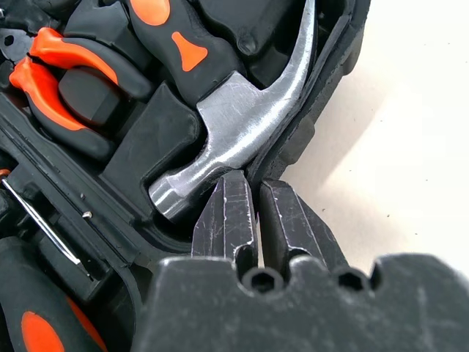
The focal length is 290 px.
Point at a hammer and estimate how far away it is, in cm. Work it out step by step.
Location: (242, 115)
Edge pixels: (152, 199), (312, 48)
Size in pixels = sqrt((312 - 152)**2 + (199 - 48)**2) = 220 px
True size ~ 8.7 cm
Distance = focal length * true size / size in pixels = 290 * 8.7 / 220 = 11.5 cm
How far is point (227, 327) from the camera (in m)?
0.042
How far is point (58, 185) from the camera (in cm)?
14.0
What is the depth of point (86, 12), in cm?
17.1
